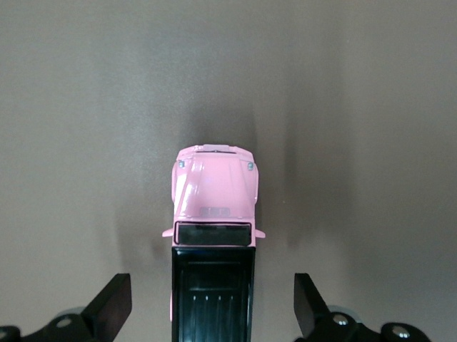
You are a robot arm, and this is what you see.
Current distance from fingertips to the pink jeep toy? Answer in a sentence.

The Euclidean distance from the gripper fingertips to the pink jeep toy is 3.4 centimeters.

